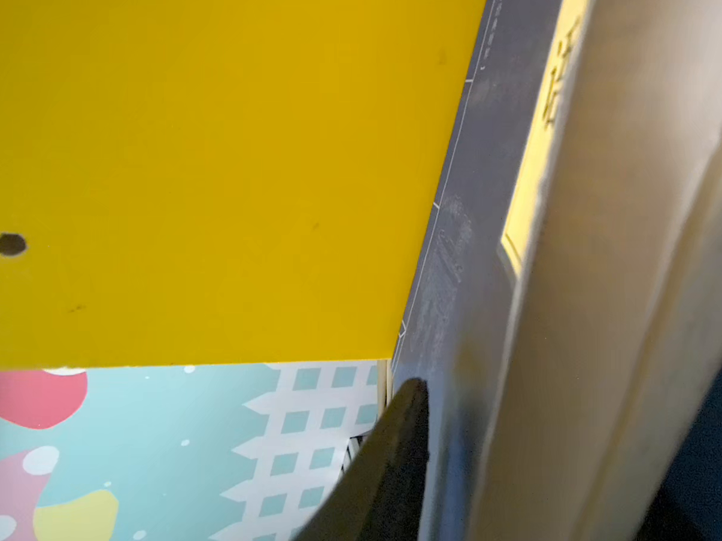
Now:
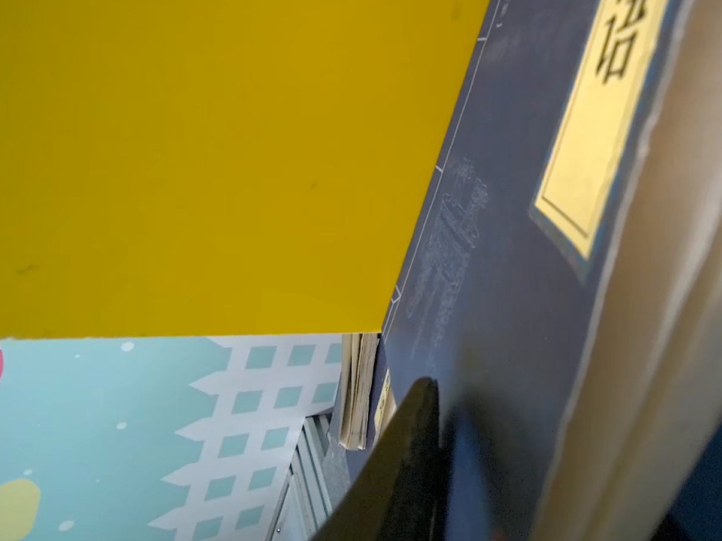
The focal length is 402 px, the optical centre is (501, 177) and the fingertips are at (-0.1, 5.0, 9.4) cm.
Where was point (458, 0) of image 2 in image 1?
[443, 47]
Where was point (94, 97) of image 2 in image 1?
[124, 161]
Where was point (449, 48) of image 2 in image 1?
[439, 90]
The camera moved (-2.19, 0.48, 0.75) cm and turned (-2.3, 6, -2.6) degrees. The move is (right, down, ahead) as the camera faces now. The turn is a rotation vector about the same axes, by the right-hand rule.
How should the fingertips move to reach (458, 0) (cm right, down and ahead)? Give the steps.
In image 1: (443, 47)
Lens distortion: small
With the camera's turn undone = (443, 47) rotated by (2.3, -6, 2.6) degrees = (405, 22)
Disparity in x = 405 - 458 = -53 px
Pixels from centre = 405 - 501 = -96 px
Depth = (focal length · move right - pixels from centre · move ahead) / disparity = (402 · (-2.19) - (-96) · 0.75) / (-53) = (-880.38 - (-72)) / (-53) = -808.38 / (-53) = 15.3 cm
Right of the camera ≈ -1.6 cm
Down from the camera ≈ -6.3 cm
From the fingertips = (right, down, depth) - fingertips = (-1.6, -6.3, 15.3) - (-0.1, 5.0, 9.4) = (-1.5, -11.3, 5.9) cm
Would the fingertips close on that exact spot? no
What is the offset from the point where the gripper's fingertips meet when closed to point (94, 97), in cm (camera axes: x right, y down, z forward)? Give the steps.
In image 1: (124, 161)
Lens distortion: small
With the camera's turn undone = (124, 161) rotated by (2.3, -6, 2.6) degrees = (36, 122)
Disparity in x = 36 - 94 = -58 px
Pixels from centre = 36 - 501 = -465 px
Depth = (focal length · move right - pixels from centre · move ahead) / disparity = (402 · (-2.19) - (-465) · 0.75) / (-58) = (-880.38 - (-348.75)) / (-58) = -531.63 / (-58) = 9.2 cm
Right of the camera = (x - centre x) · depth / focal length = (94 - 501) · 9.2 / 402 = -9.3 cm
Down from the camera = (y - centre y) · depth / focal length = (97 - 177) · 9.2 / 402 = -1.8 cm
From the fingertips = (right, down, depth) - fingertips = (-9.3, -1.8, 9.2) - (-0.1, 5.0, 9.4) = (-9.2, -6.8, -0.2) cm
Would the fingertips close on that exact spot? no
